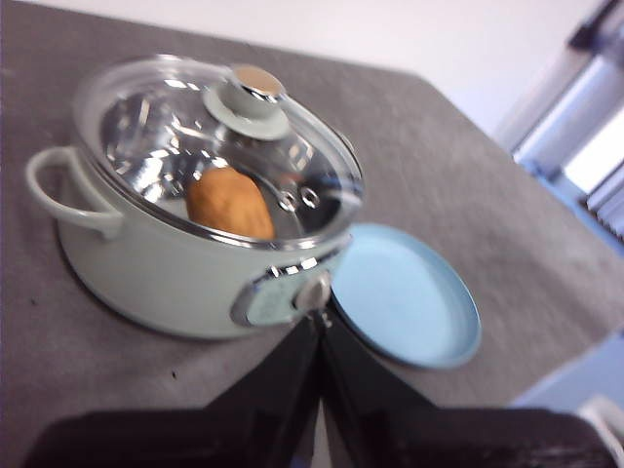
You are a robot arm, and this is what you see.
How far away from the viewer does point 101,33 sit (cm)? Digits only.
66.9

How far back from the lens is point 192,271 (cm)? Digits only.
29.6

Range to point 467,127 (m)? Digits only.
1.067

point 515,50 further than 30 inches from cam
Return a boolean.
true

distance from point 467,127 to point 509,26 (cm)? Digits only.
41.1

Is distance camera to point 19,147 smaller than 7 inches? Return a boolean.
false

